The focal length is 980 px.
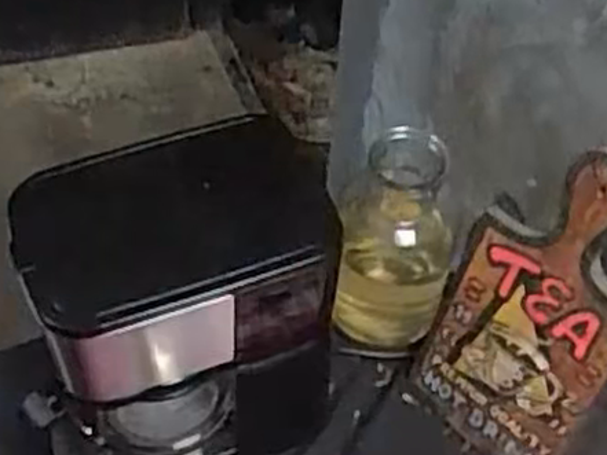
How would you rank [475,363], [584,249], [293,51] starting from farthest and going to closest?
[293,51] → [475,363] → [584,249]

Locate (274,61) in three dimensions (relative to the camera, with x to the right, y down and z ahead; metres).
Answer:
(-0.075, -0.430, 2.514)

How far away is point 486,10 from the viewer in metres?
0.810

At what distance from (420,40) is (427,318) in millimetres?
267

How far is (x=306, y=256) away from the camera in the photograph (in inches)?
24.04

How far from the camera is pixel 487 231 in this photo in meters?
0.733

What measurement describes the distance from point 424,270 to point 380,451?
0.157 metres

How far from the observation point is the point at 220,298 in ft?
1.952

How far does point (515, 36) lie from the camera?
780mm

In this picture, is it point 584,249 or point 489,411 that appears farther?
point 489,411

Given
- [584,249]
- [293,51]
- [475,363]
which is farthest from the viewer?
[293,51]

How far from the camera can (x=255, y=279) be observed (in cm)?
60.0

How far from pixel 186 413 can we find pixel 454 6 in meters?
0.420

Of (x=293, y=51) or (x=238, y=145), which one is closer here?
(x=238, y=145)

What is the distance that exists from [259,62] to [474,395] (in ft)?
6.003

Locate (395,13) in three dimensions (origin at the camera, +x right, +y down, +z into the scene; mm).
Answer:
(92, -215, 976)

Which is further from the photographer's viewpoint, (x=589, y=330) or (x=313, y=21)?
(x=313, y=21)

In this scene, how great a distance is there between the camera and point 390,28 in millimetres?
995

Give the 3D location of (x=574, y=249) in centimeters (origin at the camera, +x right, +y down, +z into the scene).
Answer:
(18.9, 1.5, 68.7)

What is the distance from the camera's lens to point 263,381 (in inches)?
33.20

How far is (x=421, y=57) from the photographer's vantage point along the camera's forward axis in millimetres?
933

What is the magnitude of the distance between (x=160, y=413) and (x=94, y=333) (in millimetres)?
207

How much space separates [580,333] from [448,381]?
143 mm
